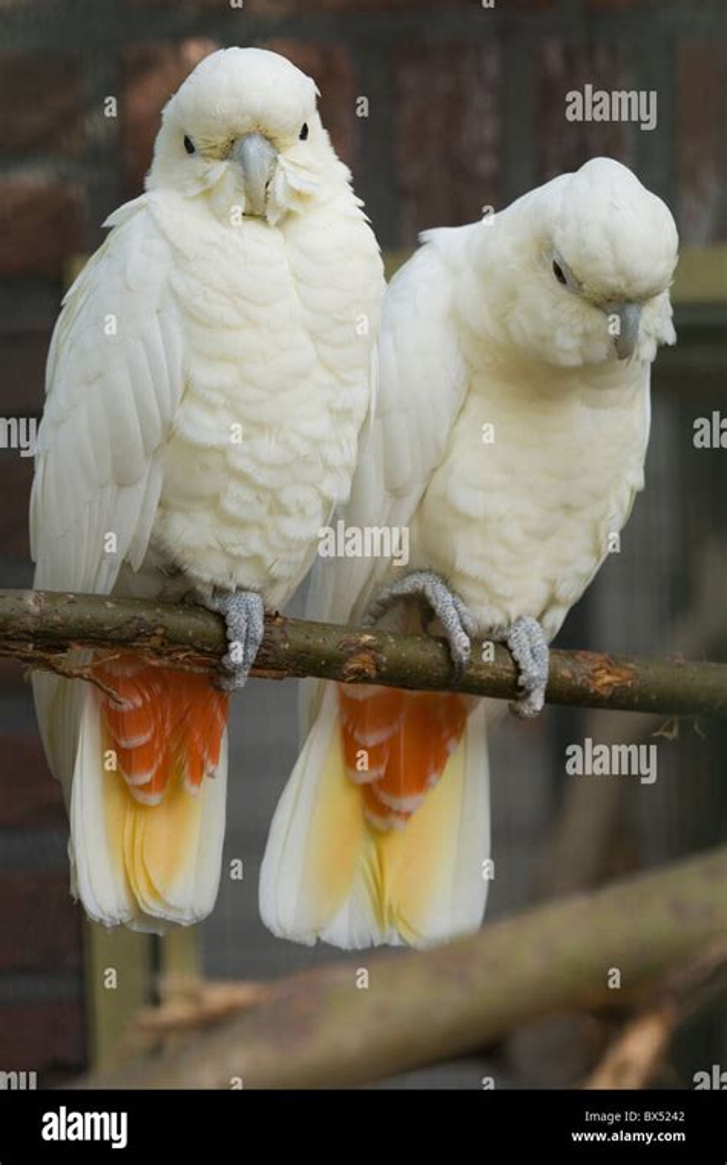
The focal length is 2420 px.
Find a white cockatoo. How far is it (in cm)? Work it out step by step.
Position in the image: (197, 454)
Endpoints: (111, 920), (270, 55)
Span in the image = √((270 - 111)² + (920 - 55)²) = 879 px
Real span ≈ 29.0 cm
Depth = focal length × real span / span in the image = 2420 × 29.0 / 879 = 79.8 cm
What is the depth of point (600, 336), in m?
0.81
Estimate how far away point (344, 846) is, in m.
0.88
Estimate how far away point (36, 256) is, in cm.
89.3
